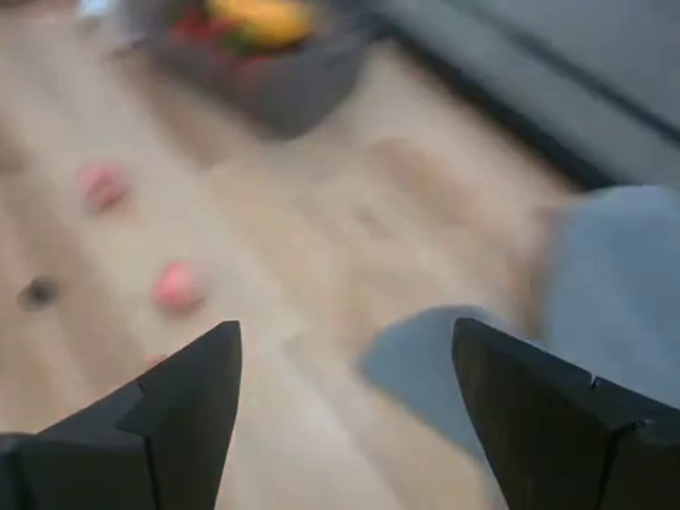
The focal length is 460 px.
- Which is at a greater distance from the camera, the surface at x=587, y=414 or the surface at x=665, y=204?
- The surface at x=665, y=204
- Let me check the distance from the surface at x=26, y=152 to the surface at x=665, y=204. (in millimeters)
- 467 mm
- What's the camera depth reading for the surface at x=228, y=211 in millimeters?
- 329 mm
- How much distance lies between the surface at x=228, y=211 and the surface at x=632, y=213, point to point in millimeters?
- 274 mm
